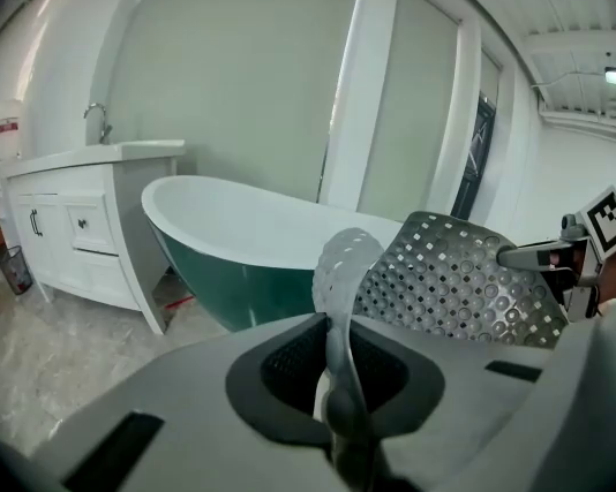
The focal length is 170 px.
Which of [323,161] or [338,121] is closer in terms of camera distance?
[338,121]

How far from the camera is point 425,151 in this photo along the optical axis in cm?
110.6

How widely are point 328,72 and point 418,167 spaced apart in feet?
3.251

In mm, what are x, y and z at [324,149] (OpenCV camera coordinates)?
(97, -623, 1018)

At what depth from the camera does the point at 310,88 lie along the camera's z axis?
81.4 cm

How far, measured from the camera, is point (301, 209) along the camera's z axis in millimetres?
953

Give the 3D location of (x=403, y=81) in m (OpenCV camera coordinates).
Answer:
(0.653, -1.183, 0.819)

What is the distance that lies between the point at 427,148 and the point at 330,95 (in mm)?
892

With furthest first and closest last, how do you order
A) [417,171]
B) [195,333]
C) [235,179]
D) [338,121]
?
1. [417,171]
2. [235,179]
3. [338,121]
4. [195,333]

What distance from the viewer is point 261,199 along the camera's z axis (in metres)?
0.876

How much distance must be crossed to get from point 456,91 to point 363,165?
1230 mm

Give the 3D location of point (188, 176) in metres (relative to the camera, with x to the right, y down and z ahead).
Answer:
(-0.491, -0.268, 0.616)

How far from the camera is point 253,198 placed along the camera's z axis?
2.815 ft

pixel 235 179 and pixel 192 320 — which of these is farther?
pixel 235 179

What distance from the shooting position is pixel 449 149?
1054 mm

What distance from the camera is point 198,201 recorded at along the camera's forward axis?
25.97 inches

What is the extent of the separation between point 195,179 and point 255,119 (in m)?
0.530

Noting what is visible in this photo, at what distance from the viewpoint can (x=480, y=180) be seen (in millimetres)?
1408

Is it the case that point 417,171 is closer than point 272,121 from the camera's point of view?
No

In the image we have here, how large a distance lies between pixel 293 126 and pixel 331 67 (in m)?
0.464

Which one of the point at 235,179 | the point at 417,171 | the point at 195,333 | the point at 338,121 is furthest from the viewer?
the point at 417,171

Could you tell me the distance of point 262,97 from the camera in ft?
2.646

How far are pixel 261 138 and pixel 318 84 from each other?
49.3 centimetres
